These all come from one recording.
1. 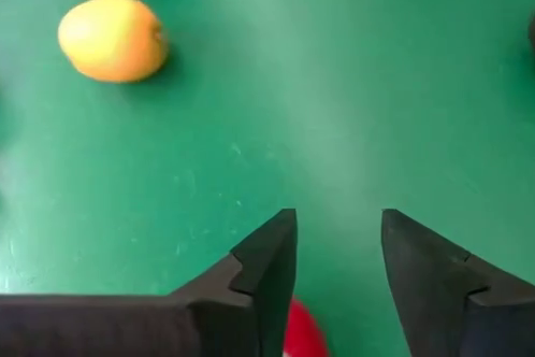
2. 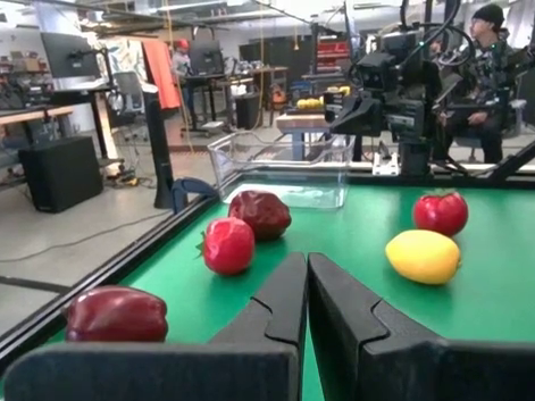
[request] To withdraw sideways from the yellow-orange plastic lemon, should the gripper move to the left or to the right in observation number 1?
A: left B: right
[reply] B
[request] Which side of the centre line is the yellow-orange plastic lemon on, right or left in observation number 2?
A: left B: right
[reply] B
